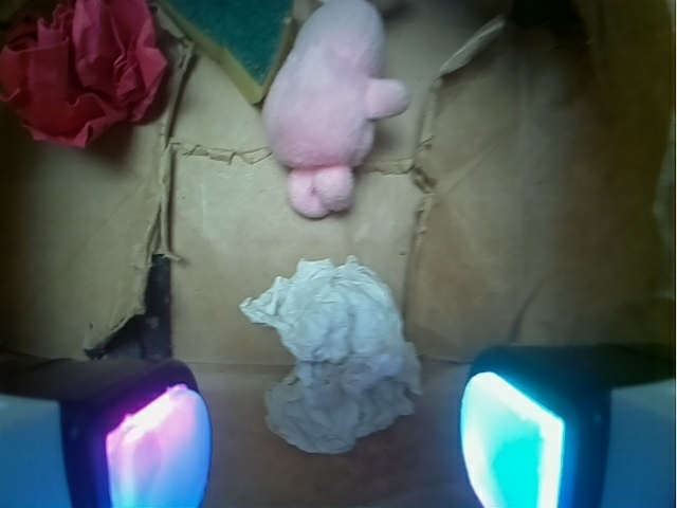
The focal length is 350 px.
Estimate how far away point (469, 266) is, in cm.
15.3
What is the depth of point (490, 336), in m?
0.155
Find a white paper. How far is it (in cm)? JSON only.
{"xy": [339, 355], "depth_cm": 10.7}
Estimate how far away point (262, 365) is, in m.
0.152
